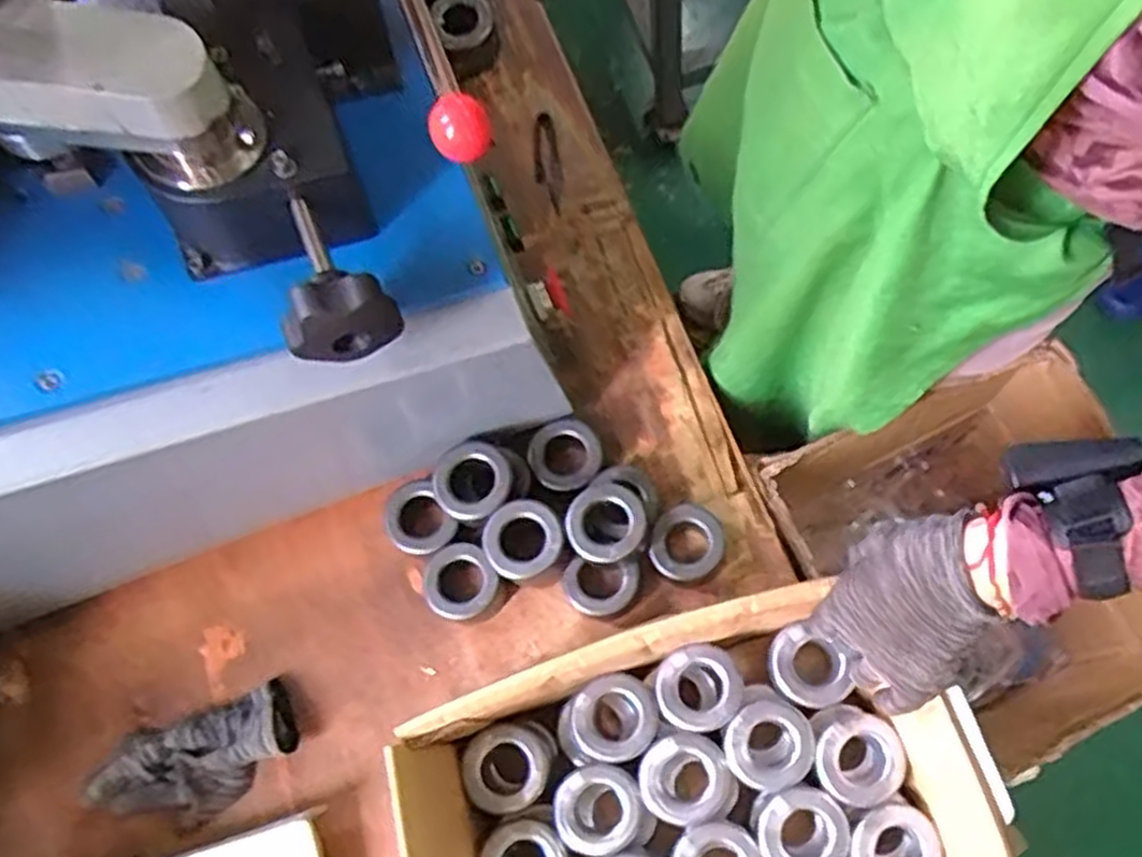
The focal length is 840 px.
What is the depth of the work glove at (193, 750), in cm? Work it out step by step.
Edges: (88, 803), (297, 723)
Actual size ≈ 17.4 cm
Apparent size = √((297 - 88)² + (803 - 723)²) = 224 px
Distance = focal length · actual size / apparent size = 840 · 17.4 / 224 = 65.2 cm
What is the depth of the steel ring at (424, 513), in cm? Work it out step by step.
Edges: (397, 488), (439, 550)
Actual size ≈ 6.2 cm
Apparent size = √((439 - 397)² + (550 - 488)²) = 75 px
Distance = focal length · actual size / apparent size = 840 · 6.2 / 75 = 69.4 cm
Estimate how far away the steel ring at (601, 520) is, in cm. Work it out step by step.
Edges: (601, 476), (601, 564)
Actual size ≈ 6.8 cm
Apparent size = 564 - 476 = 88 px
Distance = focal length · actual size / apparent size = 840 · 6.8 / 88 = 64.9 cm
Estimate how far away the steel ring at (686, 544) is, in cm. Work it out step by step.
Edges: (685, 502), (685, 585)
Actual size ≈ 6.7 cm
Apparent size = 585 - 502 = 83 px
Distance = focal length · actual size / apparent size = 840 · 6.7 / 83 = 67.8 cm
